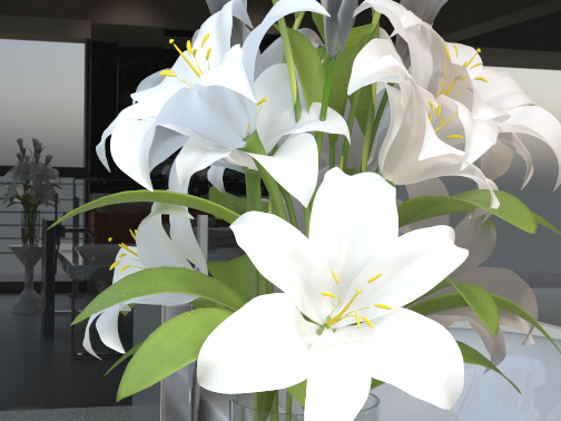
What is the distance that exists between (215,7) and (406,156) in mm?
253

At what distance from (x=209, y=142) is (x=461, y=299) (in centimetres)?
28

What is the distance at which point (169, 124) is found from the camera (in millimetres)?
748

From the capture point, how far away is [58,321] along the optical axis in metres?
4.08

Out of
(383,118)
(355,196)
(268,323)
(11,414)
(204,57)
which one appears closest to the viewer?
(268,323)

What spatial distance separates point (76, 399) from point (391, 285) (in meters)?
3.55

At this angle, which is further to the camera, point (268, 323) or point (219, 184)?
point (219, 184)

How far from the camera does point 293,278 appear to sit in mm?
749

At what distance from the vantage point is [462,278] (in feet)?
3.15

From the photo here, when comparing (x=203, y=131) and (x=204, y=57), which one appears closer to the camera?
(x=203, y=131)

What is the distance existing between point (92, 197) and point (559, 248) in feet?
7.28

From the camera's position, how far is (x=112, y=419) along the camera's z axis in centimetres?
392

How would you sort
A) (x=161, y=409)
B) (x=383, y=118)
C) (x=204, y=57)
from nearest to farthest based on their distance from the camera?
(x=204, y=57) → (x=383, y=118) → (x=161, y=409)

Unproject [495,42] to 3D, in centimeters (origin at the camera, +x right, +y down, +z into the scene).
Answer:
(100, -78, 461)

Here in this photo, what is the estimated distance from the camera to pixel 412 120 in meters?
0.78

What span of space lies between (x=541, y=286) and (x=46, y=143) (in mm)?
2393

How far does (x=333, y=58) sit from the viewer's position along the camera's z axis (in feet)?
2.63

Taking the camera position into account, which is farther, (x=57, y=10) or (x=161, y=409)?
(x=57, y=10)

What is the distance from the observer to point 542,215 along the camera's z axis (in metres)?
4.71

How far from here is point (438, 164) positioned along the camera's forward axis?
0.79m

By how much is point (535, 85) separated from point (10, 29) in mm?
2398

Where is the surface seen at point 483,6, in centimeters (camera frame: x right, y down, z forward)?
(94, -94, 459)

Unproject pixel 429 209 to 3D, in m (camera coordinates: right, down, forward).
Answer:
(0.14, 0.00, 0.94)
